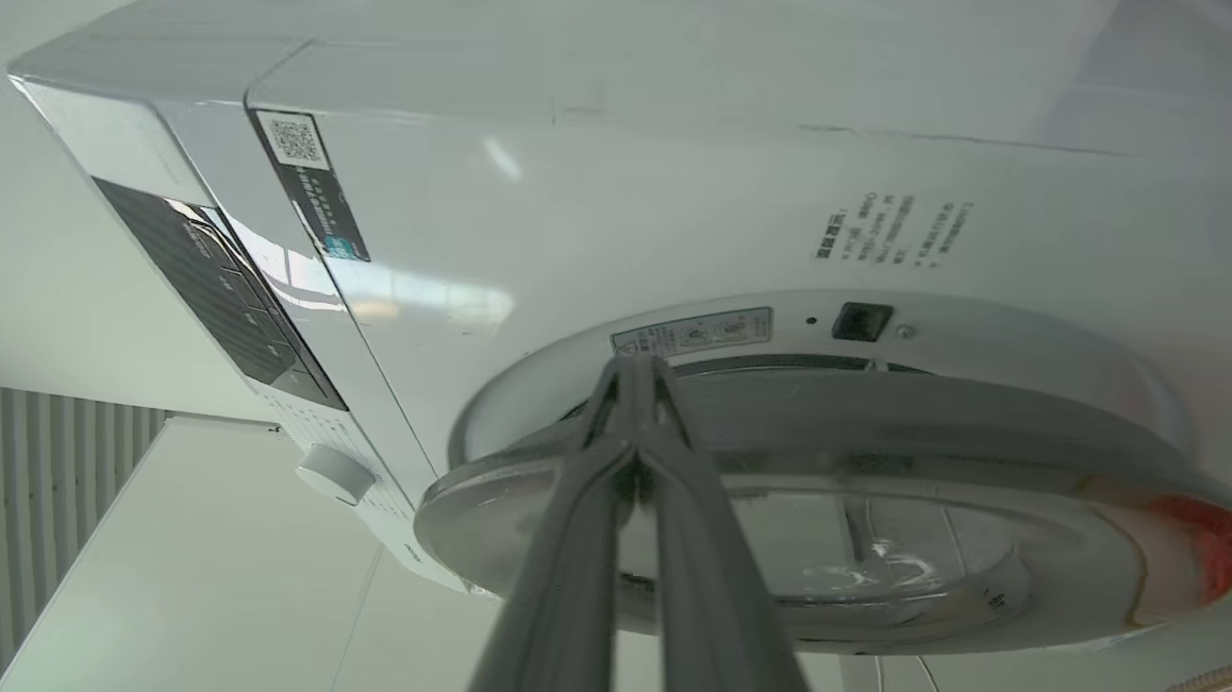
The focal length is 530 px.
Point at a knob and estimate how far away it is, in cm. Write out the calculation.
Pixel: (335, 475)
Endpoints: (303, 456), (366, 491)
Size in pixels = sqrt((366 - 303)^2 + (491 - 456)^2) = 72 px
True size ≈ 5.2 cm
Distance from the camera = focal length * true size / size in pixels = 530 * 5.2 / 72 = 38.3 cm
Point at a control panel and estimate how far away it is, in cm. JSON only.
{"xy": [218, 282], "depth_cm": 25.7}
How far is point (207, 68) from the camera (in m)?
0.19
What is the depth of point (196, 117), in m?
0.18
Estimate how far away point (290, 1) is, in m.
0.23
